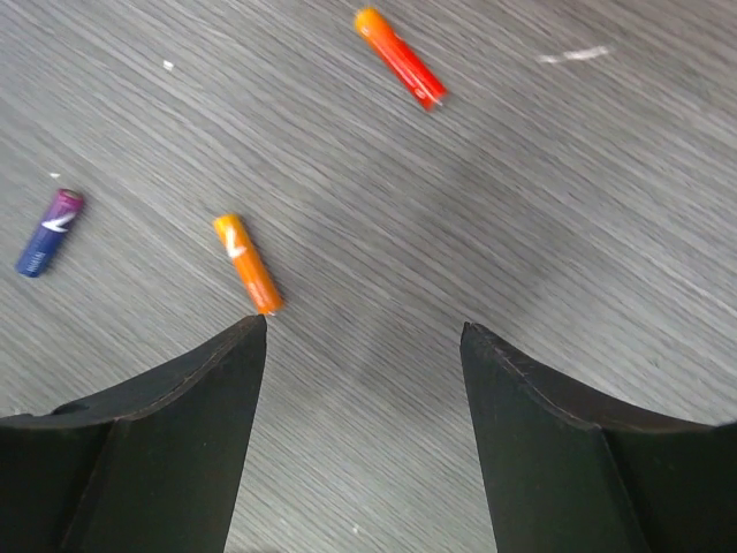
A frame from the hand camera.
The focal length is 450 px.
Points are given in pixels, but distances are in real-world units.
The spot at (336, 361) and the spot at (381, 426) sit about 0.032 metres from each other.
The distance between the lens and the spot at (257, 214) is 0.184 metres.
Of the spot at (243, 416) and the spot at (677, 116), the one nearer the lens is the spot at (243, 416).
